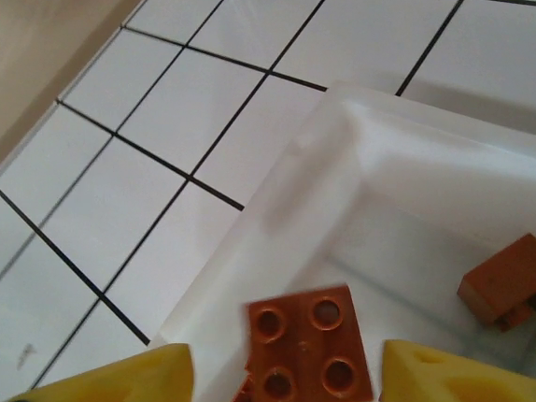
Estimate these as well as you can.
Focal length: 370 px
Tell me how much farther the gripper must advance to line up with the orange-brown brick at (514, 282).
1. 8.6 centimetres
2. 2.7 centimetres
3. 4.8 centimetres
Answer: 3. 4.8 centimetres
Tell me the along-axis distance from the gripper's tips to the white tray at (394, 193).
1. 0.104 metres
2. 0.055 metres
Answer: 1. 0.104 metres
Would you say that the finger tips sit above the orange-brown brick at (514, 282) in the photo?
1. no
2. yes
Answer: 1. no
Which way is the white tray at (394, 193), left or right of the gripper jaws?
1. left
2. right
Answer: 2. right
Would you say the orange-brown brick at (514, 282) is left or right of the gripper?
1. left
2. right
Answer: 2. right
